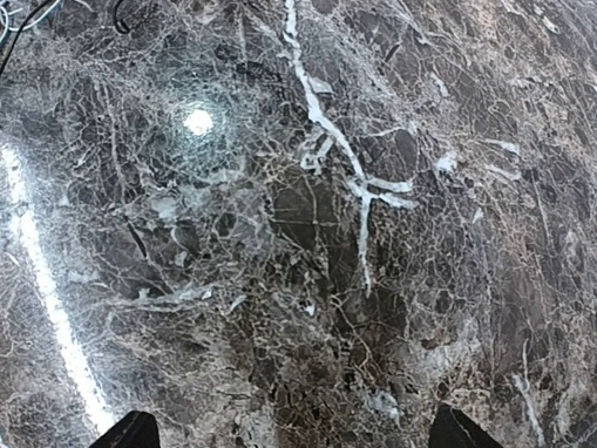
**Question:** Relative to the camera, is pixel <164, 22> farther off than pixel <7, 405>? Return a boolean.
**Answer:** True

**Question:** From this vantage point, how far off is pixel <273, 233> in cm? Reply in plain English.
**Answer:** I'd estimate 17.5 cm.

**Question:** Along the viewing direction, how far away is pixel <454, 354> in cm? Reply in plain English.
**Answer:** Close to 17.1 cm.

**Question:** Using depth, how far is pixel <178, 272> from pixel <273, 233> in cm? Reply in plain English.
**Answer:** Best guess: 4.5 cm.

